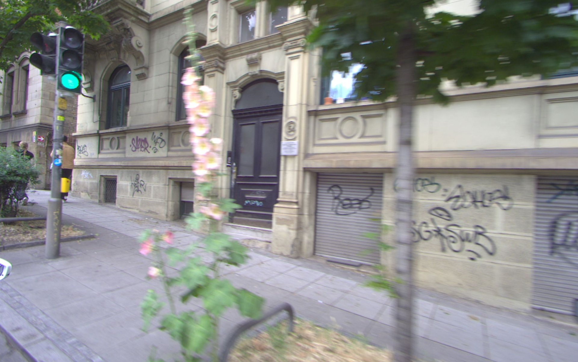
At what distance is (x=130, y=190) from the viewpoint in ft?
26.8

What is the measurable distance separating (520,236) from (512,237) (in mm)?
91

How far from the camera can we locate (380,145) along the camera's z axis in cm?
473

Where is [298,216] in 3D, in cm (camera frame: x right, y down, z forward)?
(14, 46, 517)

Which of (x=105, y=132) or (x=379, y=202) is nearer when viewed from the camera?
(x=379, y=202)

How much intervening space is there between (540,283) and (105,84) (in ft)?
37.3

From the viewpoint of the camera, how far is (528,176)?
12.3 ft

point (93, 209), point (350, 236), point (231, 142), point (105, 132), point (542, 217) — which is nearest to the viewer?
point (542, 217)

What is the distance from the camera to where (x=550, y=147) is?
12.0ft

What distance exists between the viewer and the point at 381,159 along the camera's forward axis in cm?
456

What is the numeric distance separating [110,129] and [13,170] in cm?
509

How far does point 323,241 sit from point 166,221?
4046 mm

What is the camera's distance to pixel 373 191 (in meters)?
5.04

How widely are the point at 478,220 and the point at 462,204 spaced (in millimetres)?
275

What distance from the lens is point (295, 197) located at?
17.3 feet

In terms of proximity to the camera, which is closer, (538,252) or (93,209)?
(538,252)

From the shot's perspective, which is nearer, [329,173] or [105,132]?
[329,173]

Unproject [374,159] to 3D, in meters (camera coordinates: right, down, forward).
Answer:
(1.31, -0.44, 4.62)

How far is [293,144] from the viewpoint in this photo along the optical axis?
531cm

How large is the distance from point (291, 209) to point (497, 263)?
120 inches

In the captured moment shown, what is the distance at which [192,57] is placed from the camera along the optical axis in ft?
5.25

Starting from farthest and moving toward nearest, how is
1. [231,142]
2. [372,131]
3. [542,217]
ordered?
1. [231,142]
2. [372,131]
3. [542,217]

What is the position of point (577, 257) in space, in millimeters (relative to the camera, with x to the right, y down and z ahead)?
(3578, 817, 3696)
